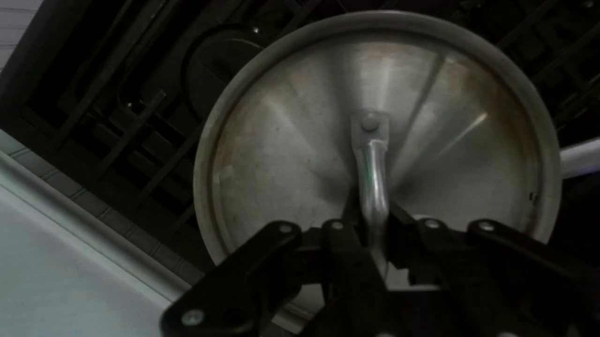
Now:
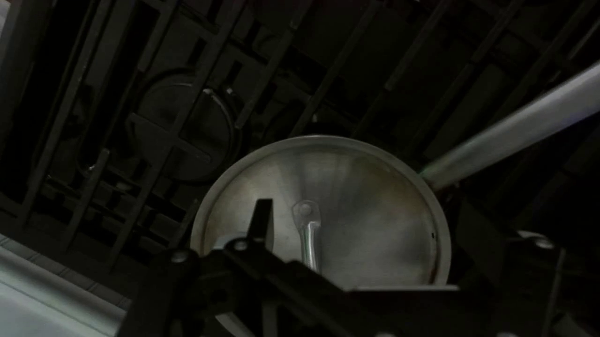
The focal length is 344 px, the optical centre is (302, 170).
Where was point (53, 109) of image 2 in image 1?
[104, 37]
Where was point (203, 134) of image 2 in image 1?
hidden
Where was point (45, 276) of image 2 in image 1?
[57, 199]
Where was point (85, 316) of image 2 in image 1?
[95, 244]
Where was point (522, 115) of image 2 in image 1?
[571, 150]
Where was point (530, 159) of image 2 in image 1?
hidden
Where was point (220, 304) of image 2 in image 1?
on the gripper
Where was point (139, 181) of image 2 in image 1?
[177, 127]
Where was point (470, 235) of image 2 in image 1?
on the gripper
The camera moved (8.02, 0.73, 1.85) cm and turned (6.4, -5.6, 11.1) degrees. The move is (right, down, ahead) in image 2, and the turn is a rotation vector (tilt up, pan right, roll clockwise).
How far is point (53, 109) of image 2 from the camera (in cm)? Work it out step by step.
Same point in image 1: (104, 37)
Lens distortion: small
Corrected for the turn = (104, 37) rotated by (-6.4, 5.6, -11.1) degrees = (135, 119)
Shift in x = 135 - 53 = 82 px
Pixels from centre = 135 - 302 = -167 px
Depth = (focal length × move right - pixels from centre × move ahead) / shift = (344 × 8.02 - (-167) × 1.85) / 82 = (2758.88 - (-308.95)) / 82 = 3067.83 / 82 = 37.4 cm
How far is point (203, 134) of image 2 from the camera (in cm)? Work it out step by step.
Same point in image 1: hidden, so can't triangulate
Depth by eye ≈ 37.0 cm
